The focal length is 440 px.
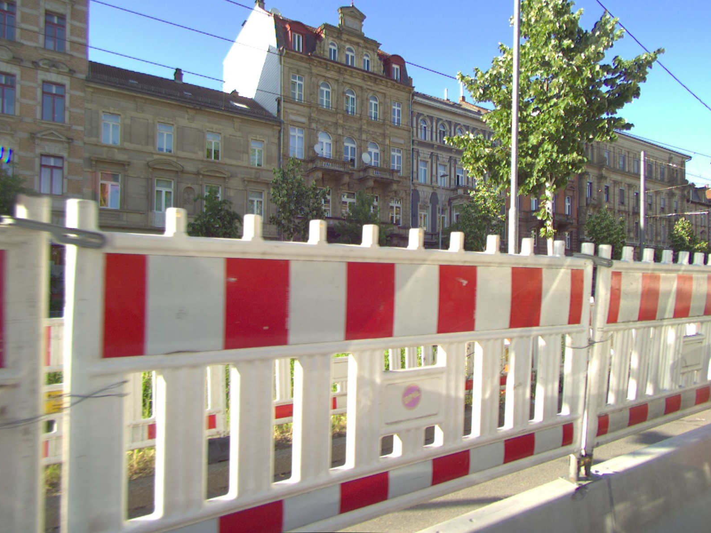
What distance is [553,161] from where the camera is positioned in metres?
7.01

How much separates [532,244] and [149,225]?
3694 cm

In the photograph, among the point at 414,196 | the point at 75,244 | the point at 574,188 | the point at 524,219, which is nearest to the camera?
the point at 75,244

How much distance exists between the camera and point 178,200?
2704 cm

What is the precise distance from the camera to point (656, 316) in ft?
8.43

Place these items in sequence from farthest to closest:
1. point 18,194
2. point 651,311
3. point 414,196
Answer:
point 414,196, point 18,194, point 651,311

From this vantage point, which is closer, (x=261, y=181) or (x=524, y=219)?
(x=261, y=181)

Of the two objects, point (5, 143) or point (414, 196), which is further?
point (414, 196)

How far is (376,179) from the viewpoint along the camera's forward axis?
114 ft

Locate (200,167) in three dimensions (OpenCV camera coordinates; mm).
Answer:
(-9910, -6063, 27555)

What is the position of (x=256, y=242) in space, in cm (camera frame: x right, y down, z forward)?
(-683, -158, 2981)

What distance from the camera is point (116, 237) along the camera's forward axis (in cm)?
2579

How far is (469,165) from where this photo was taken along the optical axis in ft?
24.2

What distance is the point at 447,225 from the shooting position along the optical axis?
34.9m

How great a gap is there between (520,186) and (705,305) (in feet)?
15.3

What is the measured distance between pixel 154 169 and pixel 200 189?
2.91 metres

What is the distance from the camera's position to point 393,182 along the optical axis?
35.0m

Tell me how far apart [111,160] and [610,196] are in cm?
5424

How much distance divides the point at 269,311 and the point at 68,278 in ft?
38.9

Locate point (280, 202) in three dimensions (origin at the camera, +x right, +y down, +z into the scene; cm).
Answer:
(-252, -205, 1457)

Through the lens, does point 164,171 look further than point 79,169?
Yes

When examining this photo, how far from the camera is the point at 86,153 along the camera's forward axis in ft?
80.0

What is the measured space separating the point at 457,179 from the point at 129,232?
2824 cm
